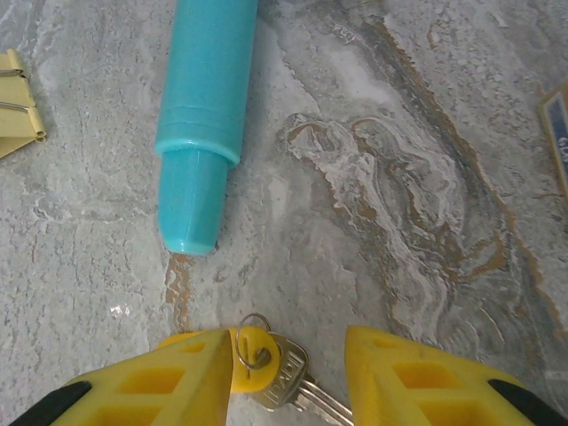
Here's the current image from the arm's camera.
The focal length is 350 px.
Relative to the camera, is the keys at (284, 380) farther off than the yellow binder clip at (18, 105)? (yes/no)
No
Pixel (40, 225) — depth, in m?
About 0.149 m
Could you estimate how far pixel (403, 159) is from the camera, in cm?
About 14.1 cm
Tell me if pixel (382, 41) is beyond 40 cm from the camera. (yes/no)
No
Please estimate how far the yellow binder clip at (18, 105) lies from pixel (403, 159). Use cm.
About 17.4 cm
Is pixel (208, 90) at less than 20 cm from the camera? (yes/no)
Yes
